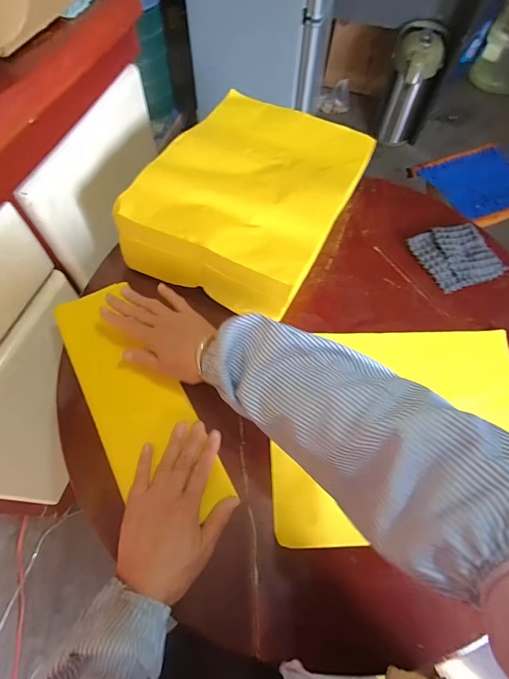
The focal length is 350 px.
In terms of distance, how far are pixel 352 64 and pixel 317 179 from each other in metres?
1.651

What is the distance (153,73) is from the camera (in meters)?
1.196

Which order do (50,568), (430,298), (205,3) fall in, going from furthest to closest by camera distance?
(205,3) → (50,568) → (430,298)

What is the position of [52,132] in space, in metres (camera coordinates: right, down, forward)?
(-0.267, -0.273, 0.468)

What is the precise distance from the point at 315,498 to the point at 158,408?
0.733 feet

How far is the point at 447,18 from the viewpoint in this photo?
134.1 cm

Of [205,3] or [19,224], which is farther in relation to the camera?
[205,3]

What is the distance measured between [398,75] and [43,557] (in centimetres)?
191.7

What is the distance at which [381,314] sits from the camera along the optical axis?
55.0cm

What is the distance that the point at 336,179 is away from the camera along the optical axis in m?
0.513

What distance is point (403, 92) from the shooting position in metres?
1.389

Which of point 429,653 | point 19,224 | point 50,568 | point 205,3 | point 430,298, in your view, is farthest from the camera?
point 205,3

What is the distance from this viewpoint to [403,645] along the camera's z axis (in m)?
0.363

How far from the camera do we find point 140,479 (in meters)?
0.407

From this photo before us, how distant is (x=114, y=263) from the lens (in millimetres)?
592

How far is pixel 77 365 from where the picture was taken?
0.479 m

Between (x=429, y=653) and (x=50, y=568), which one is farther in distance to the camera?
(x=50, y=568)

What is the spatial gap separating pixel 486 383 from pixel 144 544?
0.498 meters

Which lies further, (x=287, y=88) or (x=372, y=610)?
(x=287, y=88)

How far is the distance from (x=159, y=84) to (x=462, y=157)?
3.405 feet

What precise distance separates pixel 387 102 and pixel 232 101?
119.5cm

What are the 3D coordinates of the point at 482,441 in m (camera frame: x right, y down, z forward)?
(0.150, 0.067, 0.233)

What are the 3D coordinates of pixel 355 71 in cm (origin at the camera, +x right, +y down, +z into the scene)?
(48.9, -129.3, 171.2)
